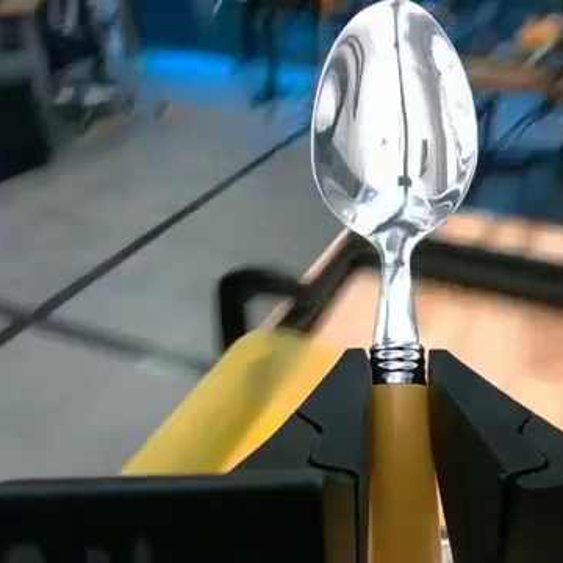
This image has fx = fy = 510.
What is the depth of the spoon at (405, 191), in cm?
11.8
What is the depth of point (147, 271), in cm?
194.6
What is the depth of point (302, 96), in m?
3.885
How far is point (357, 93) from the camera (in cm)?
12.3
